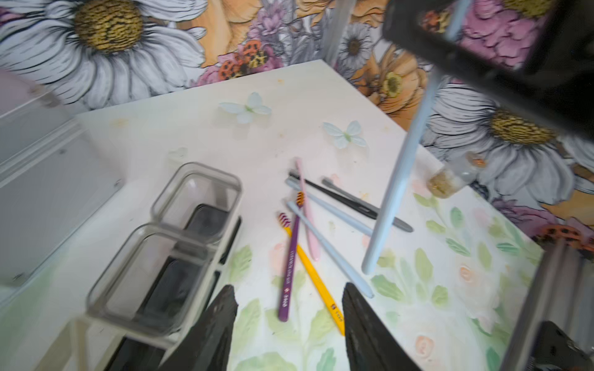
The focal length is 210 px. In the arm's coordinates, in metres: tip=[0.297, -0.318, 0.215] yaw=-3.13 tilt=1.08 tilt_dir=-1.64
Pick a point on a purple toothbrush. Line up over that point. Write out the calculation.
Purple toothbrush: at (289, 266)
Going straight down, the gripper lands at: (264, 320)
Error right in the image ~ 0.031 m
Error up in the image ~ 0.062 m
Image right, in the arm's axes = (cos(yaw), sin(yaw)) = (cos(-3.13), sin(-3.13)) = (-1.000, -0.012)
Image up, in the arm's axes = (-sin(yaw), cos(yaw)) = (0.012, -1.000)
Move = error right * image right + error up * image up = 0.031 * (-1.000, -0.012) + 0.062 * (0.012, -1.000) = (-0.030, -0.062) m
New position = tip + move = (0.297, -0.318) + (-0.030, -0.062) = (0.267, -0.380) m
Distance to move = sqrt((-0.030)**2 + (-0.062)**2) = 0.069 m
Lined up already (within 0.02 m)? 0.069 >= 0.02, so no
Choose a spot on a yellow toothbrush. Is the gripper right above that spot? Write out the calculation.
Yellow toothbrush: at (317, 282)
Going straight down, the gripper lands at: (264, 320)
Error right in the image ~ 0.074 m
Error up in the image ~ 0.044 m
Image right, in the arm's axes = (cos(yaw), sin(yaw)) = (cos(-3.13), sin(-3.13)) = (-1.000, -0.012)
Image up, in the arm's axes = (-sin(yaw), cos(yaw)) = (0.012, -1.000)
Move = error right * image right + error up * image up = 0.074 * (-1.000, -0.012) + 0.044 * (0.012, -1.000) = (-0.073, -0.045) m
New position = tip + move = (0.297, -0.318) + (-0.073, -0.045) = (0.224, -0.363) m
Distance to move = sqrt((-0.073)**2 + (-0.045)**2) = 0.086 m
Lined up (within 0.02 m)? 0.086 >= 0.02, so no
